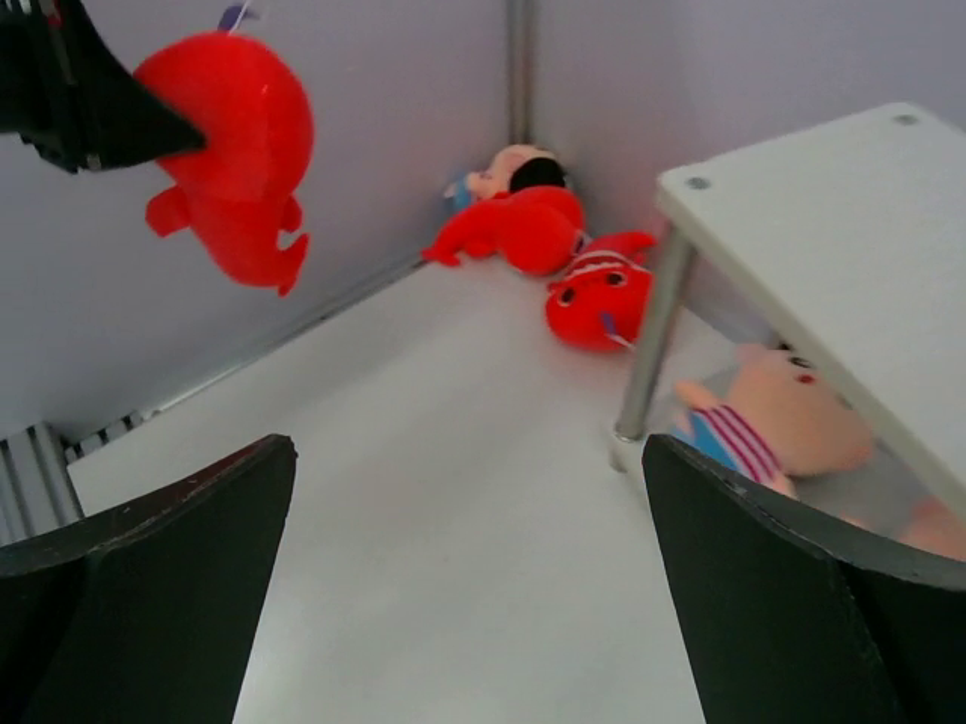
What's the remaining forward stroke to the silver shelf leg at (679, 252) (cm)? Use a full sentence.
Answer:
For the fingertips to be even with the silver shelf leg at (679, 252), the arm must advance 22.3 cm.
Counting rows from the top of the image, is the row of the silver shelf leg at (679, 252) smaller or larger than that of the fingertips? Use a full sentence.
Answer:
The row number is smaller for the silver shelf leg at (679, 252).
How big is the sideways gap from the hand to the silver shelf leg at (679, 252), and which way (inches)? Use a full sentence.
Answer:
I need to move sideways to line up with the silver shelf leg at (679, 252), and the move is 5.2 in right.
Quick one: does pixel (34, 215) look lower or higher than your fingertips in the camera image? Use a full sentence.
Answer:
Pixel (34, 215) is higher in the camera image.
